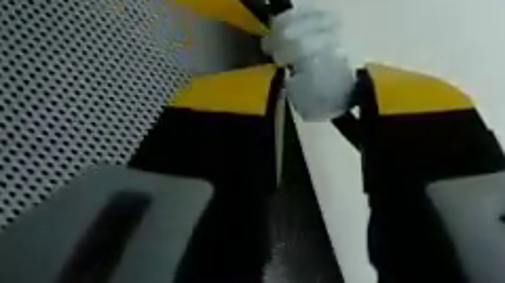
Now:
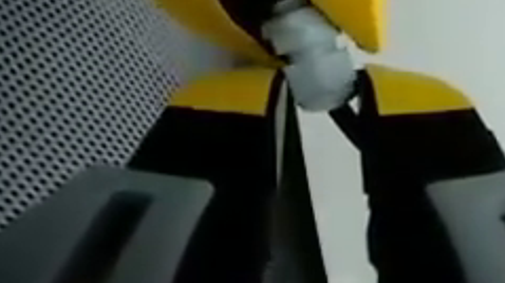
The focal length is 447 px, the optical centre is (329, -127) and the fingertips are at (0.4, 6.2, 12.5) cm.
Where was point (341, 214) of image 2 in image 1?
[347, 212]
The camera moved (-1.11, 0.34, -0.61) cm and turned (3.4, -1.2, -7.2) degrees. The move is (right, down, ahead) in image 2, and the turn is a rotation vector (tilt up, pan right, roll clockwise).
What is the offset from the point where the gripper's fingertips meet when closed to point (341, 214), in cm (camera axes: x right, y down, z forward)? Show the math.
Same point in image 1: (347, 212)
Lens distortion: too large to triangulate
Depth by eye ~ 15.6 cm
Right of the camera ~ 0.5 cm
Down from the camera ~ 15.1 cm
Offset = (right, down, depth) - fingertips = (0.5, 15.1, 15.6) - (0.4, 6.2, 12.5) = (0.1, 8.9, 3.1) cm
Would closing now pinch that exact spot? no
